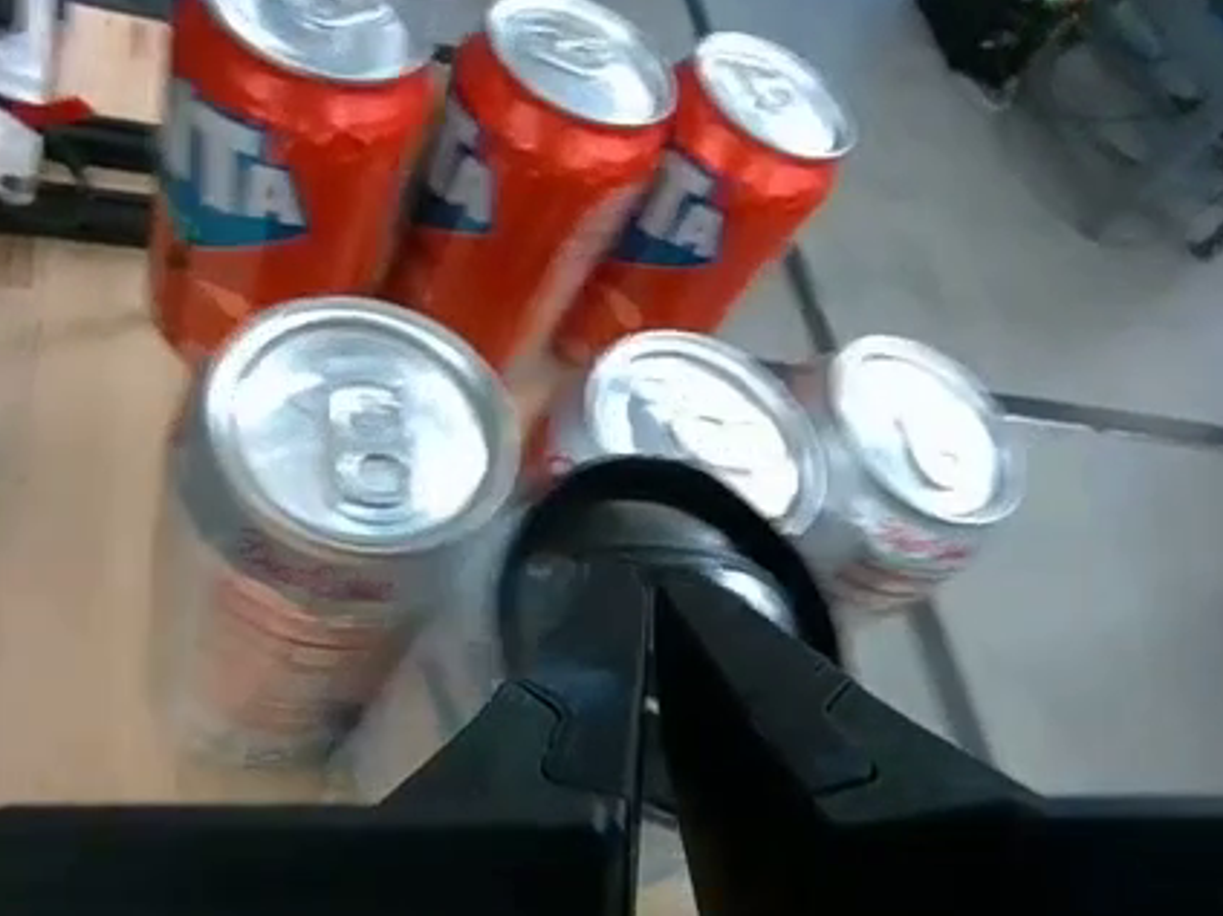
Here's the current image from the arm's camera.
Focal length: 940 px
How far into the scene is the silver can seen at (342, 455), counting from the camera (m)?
around 0.161 meters
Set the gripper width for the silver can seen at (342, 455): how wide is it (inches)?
around 2.1 inches
